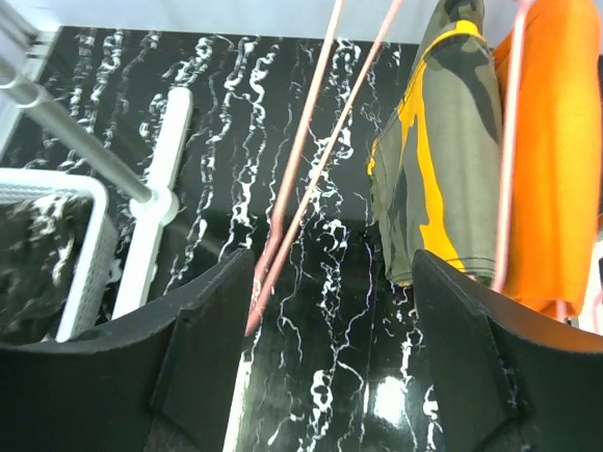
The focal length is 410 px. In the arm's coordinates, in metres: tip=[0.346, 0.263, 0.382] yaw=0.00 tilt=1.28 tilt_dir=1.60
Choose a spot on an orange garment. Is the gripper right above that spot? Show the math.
Orange garment: at (559, 109)
Where the gripper would land: (361, 344)
Offset right in the image ≈ 0.156 m
Offset up in the image ≈ 0.140 m
Image right, in the arm's axes = (cos(yaw), sin(yaw)) = (cos(0.00), sin(0.00)) = (1.000, 0.000)
Image up, in the arm's axes = (-sin(yaw), cos(yaw)) = (0.000, 1.000)
Move = offset right · image right + offset up · image up = 0.156 · (1.000, 0.000) + 0.140 · (0.000, 1.000) = (0.156, 0.140) m
Goal = tip + move = (0.346, 0.263) + (0.156, 0.140) = (0.502, 0.403) m
Length of the move = √(0.156² + 0.140²) = 0.210 m
Lined up (within 0.02 m)? 0.210 ≥ 0.02, so no
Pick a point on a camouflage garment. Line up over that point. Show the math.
Camouflage garment: at (433, 165)
Where the gripper would land: (361, 344)
Offset right in the image ≈ 0.064 m
Offset up in the image ≈ 0.109 m
Image right, in the arm's axes = (cos(yaw), sin(yaw)) = (cos(0.00), sin(0.00)) = (1.000, 0.000)
Image up, in the arm's axes = (-sin(yaw), cos(yaw)) = (0.000, 1.000)
Move = offset right · image right + offset up · image up = 0.064 · (1.000, 0.000) + 0.109 · (0.000, 1.000) = (0.064, 0.109) m
Goal = tip + move = (0.346, 0.263) + (0.064, 0.109) = (0.410, 0.372) m
Length of the move = √(0.064² + 0.109²) = 0.126 m
Lined up to begin with (within 0.02 m)? 0.126 ≥ 0.02, so no
